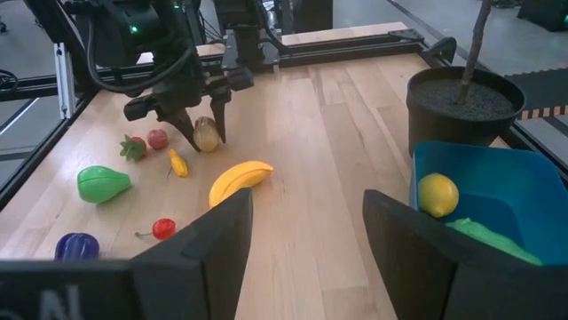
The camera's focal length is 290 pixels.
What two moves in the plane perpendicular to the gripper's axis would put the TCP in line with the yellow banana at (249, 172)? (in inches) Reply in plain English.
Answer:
The sideways and vertical offset from the gripper's axis to the yellow banana at (249, 172) is 2.1 inches to the left and 3.6 inches down.
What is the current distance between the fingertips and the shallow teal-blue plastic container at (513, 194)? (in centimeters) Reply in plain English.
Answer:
Right now, the shallow teal-blue plastic container at (513, 194) is 33.0 centimeters from the gripper tips.
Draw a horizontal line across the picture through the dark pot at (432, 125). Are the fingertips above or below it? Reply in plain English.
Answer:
In the picture, the fingertips are below the dark pot at (432, 125).
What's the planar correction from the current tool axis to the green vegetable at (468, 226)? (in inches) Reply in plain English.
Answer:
The sideways and vertical offset from the gripper's axis to the green vegetable at (468, 226) is 6.7 inches to the right and 4.1 inches down.
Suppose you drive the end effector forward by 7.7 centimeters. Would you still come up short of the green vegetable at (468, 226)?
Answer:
Yes
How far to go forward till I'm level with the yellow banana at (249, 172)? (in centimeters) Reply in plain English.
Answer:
The approach-axis offset between the TCP and the yellow banana at (249, 172) is 24.2 centimeters.
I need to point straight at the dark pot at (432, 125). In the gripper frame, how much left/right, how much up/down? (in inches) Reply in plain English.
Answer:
The in-plane displacement from the gripper axis to the dark pot at (432, 125) amounts to 6.2 inches to the right and 0.9 inches down.
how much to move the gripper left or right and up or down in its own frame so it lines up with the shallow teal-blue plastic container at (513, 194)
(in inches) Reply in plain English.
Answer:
The in-plane displacement from the gripper axis to the shallow teal-blue plastic container at (513, 194) amounts to 9.9 inches to the right and 3.8 inches down.
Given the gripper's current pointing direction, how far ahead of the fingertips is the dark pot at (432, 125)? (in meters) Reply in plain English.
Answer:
The approach-axis offset between the TCP and the dark pot at (432, 125) is 0.218 meters.
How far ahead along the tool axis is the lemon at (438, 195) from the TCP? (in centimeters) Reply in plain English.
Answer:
Looking down the gripper's axis, the fingertips are behind the lemon at (438, 195) by 17.2 centimeters.
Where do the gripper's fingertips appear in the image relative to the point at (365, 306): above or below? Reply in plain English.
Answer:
The gripper's fingertips appear above the point at (365, 306) in the image.
